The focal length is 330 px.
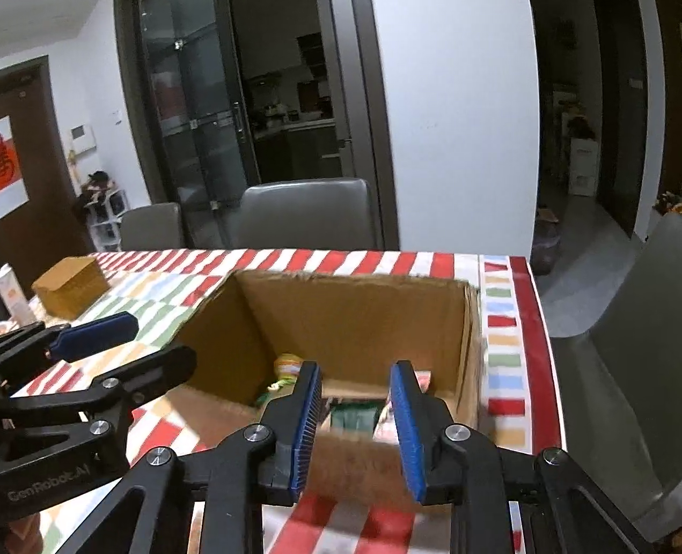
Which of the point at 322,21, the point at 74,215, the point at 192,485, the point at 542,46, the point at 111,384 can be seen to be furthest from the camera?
the point at 542,46

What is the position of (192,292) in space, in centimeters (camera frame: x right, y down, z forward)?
(-30.0, 3.0, 62.0)

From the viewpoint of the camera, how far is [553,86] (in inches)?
103.88

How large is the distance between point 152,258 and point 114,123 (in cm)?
158.3

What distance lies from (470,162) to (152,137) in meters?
1.836

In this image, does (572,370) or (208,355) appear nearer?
(208,355)

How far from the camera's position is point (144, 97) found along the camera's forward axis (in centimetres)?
157.4

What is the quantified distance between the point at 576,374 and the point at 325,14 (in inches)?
66.75

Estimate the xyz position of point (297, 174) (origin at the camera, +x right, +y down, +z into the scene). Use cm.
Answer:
(-50.2, -116.2, 359.8)

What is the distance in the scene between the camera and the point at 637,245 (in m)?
1.724

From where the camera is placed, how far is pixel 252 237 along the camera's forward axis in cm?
83.8

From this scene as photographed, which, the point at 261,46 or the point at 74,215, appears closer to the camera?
the point at 74,215

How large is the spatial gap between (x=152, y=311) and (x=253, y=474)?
631mm

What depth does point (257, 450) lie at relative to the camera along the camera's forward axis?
0.070m

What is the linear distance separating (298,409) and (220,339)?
244mm

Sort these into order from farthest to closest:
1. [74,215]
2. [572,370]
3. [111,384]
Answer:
[74,215] > [572,370] > [111,384]

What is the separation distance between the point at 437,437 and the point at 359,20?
1.369m

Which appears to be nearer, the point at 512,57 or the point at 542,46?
the point at 512,57

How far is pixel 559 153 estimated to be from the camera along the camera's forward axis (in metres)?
2.821

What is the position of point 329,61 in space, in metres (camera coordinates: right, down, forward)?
(-0.065, -1.028, 1.343)

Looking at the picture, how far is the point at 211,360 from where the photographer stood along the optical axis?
0.292m

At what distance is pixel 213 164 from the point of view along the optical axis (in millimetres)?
1711

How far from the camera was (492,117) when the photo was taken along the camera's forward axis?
103.4 cm
